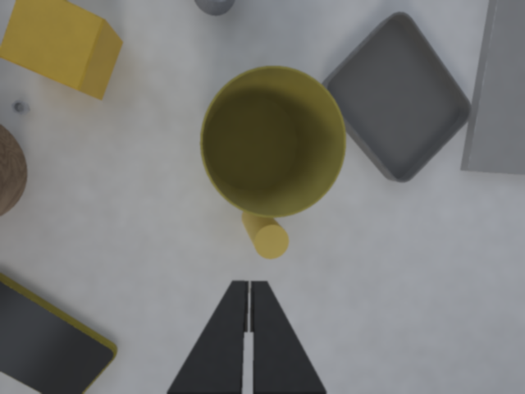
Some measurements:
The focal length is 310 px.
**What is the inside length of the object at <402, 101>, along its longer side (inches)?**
4.8

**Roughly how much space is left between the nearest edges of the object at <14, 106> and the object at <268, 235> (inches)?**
7.4

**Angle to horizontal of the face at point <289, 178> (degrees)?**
88

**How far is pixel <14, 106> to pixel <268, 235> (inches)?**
8.6

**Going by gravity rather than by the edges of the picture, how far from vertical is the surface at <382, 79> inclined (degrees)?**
90

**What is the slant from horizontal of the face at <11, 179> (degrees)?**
86

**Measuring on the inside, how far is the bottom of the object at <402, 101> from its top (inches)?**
0.5

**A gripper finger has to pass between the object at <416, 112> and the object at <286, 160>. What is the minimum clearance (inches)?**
1.3

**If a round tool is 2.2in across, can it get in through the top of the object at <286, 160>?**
yes

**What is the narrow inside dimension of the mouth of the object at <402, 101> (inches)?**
4.0

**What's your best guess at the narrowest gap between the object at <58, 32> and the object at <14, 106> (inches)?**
1.0

